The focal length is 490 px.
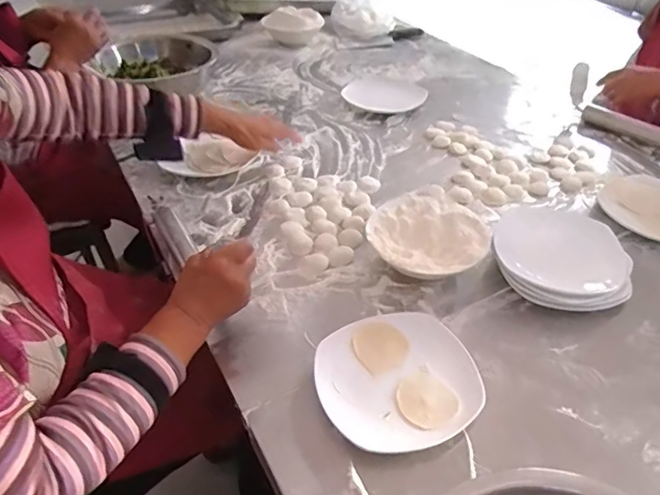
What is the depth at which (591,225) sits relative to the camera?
2.414 feet

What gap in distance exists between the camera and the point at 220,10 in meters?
1.42

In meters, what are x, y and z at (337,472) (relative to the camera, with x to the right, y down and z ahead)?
(0.008, 0.229, 0.485)

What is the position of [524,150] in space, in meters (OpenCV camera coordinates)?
(0.394, -0.194, 0.983)

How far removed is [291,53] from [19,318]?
1102 millimetres

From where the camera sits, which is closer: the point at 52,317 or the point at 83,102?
the point at 52,317

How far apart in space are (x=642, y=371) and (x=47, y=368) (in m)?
0.67

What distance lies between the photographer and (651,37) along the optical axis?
3.904ft

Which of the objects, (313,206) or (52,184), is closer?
(313,206)

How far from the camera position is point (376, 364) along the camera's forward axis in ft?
1.89

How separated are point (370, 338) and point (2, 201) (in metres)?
0.42

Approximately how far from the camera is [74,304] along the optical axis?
64.3cm

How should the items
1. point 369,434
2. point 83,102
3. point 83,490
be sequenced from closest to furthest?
point 83,490
point 369,434
point 83,102

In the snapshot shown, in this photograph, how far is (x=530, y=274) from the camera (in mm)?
647

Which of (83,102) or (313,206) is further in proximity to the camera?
(313,206)

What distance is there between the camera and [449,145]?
3.244 feet

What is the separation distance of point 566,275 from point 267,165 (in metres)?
0.56

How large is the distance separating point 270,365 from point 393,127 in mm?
650

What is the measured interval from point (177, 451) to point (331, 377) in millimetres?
243

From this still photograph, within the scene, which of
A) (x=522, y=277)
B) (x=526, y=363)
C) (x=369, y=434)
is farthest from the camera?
(x=522, y=277)

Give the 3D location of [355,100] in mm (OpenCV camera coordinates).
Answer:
(62, -330, 1139)

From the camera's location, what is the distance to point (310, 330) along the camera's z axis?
62.4cm

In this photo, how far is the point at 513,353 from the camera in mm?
596
